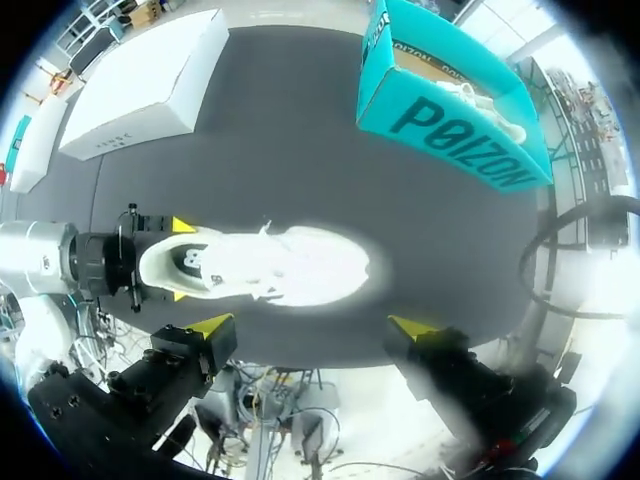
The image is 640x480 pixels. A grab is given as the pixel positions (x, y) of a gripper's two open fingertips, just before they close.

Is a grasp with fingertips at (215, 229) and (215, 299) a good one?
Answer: Yes

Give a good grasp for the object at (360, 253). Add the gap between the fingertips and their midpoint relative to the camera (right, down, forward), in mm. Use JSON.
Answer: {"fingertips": [[258, 226], [260, 302]], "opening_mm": 90, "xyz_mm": [-64, 29, 240]}

